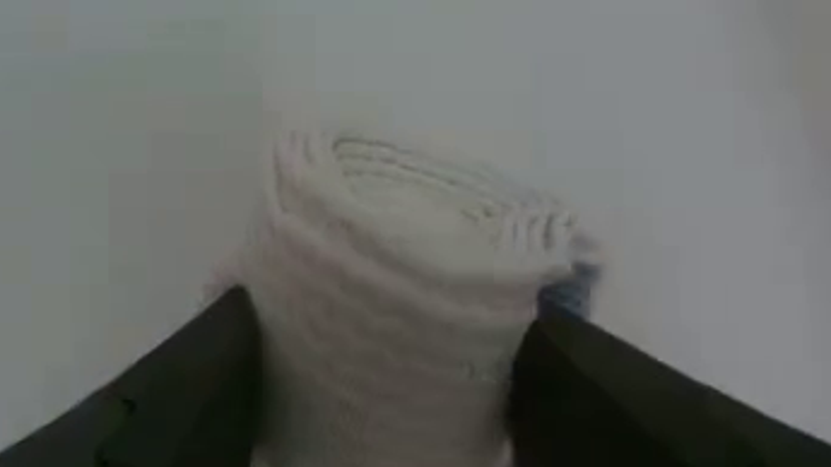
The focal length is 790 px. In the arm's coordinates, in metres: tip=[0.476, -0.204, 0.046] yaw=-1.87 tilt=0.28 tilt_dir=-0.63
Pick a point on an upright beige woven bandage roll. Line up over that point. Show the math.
Upright beige woven bandage roll: at (389, 345)
Spot straight below the gripper: (378, 316)
Offset right in the image ≈ -0.001 m
Offset up in the image ≈ 0.001 m
Image right, in the arm's axes = (cos(yaw), sin(yaw)) = (cos(-1.87), sin(-1.87)) = (-0.295, -0.956)
Image up, in the arm's axes = (-sin(yaw), cos(yaw)) = (0.956, -0.295)
Move = offset right × image right + offset up × image up = -0.001 × (-0.295, -0.956) + 0.001 × (0.956, -0.295) = (0.001, 0.001) m
New position = tip + move = (0.476, -0.204) + (0.001, 0.001) = (0.477, -0.203) m
Length of the move = √(0.001² + 0.001²) = 0.001 m
Lined up to begin with (within 0.02 m)? 0.001 < 0.02, so yes
